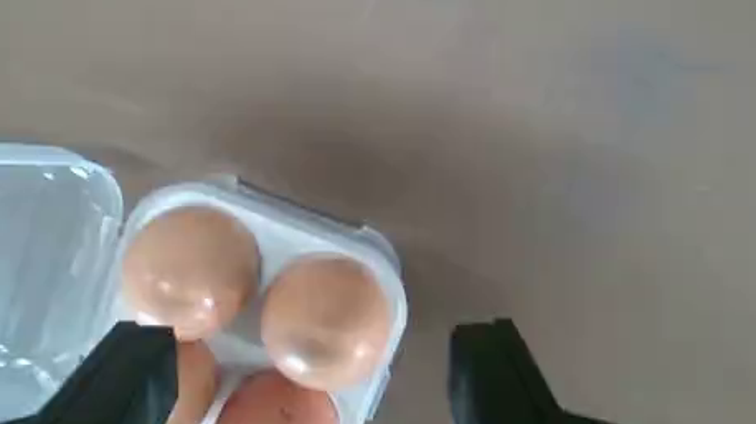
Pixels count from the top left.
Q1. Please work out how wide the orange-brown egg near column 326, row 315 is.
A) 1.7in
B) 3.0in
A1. A) 1.7in

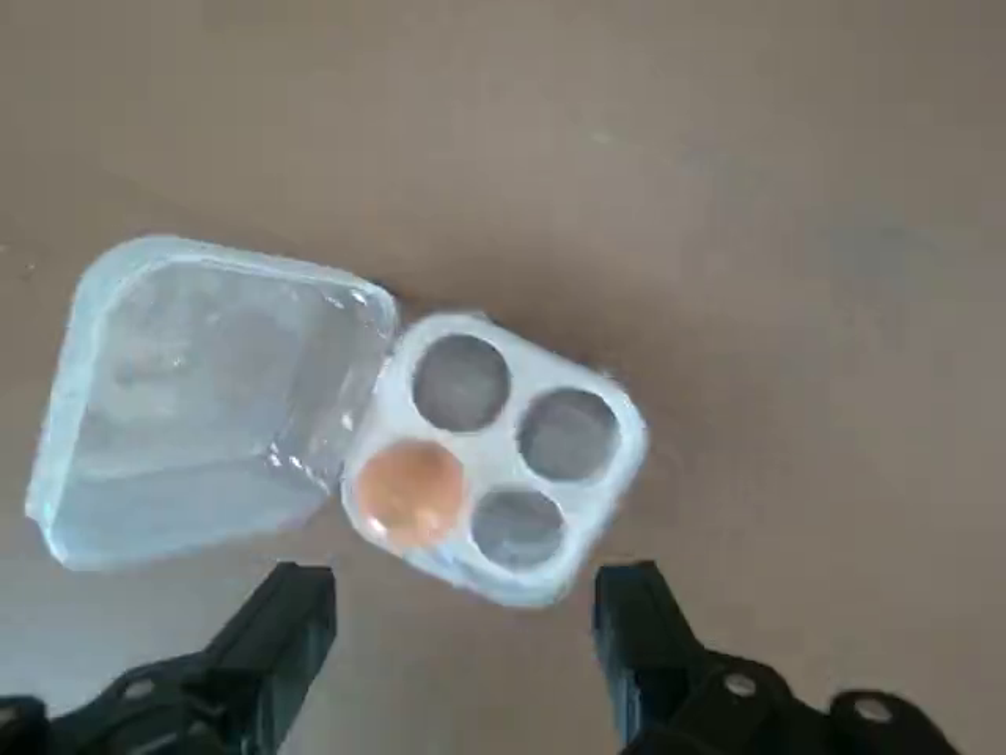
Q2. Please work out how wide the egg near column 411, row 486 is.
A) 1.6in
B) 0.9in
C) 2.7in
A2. A) 1.6in

